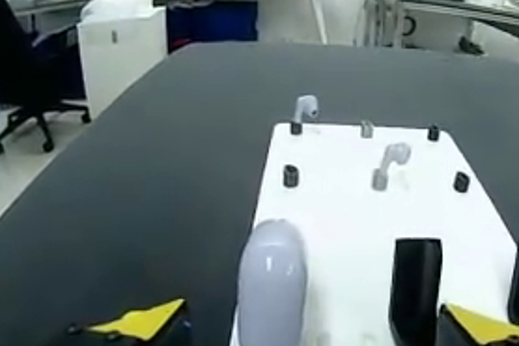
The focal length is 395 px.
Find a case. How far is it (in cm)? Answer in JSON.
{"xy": [269, 294], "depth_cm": 11.8}
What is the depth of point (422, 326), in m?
0.150
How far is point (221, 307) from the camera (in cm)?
18.2
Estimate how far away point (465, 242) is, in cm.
22.1
